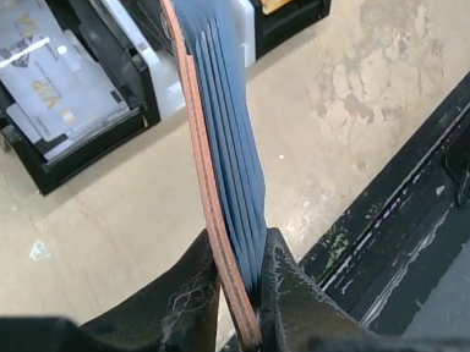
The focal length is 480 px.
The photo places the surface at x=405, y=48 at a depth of 24 inches.
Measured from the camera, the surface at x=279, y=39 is 20 inches away.
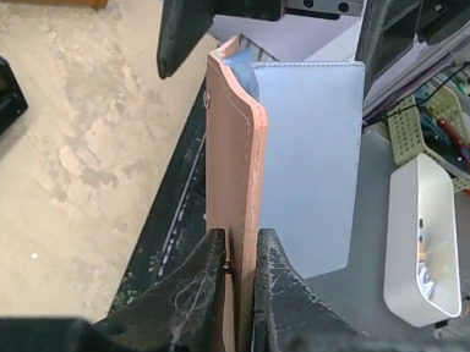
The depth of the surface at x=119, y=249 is 23 inches.
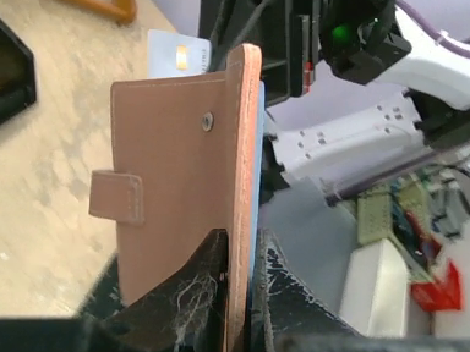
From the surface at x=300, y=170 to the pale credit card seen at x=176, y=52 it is 17 inches.
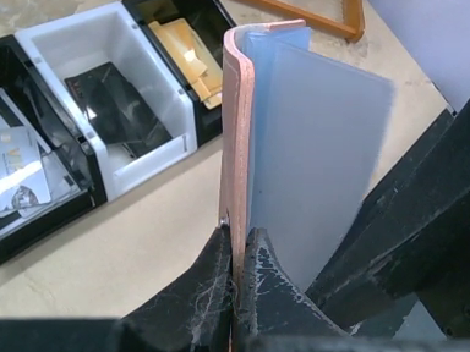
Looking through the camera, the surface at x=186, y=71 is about 24 inches away.
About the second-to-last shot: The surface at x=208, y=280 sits 4 inches from the camera.
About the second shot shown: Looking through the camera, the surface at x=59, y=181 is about 23 inches away.
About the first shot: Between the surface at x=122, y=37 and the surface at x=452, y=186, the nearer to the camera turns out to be the surface at x=122, y=37.
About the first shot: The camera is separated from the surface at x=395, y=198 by 23 inches.
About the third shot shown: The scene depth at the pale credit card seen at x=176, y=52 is 10 inches.
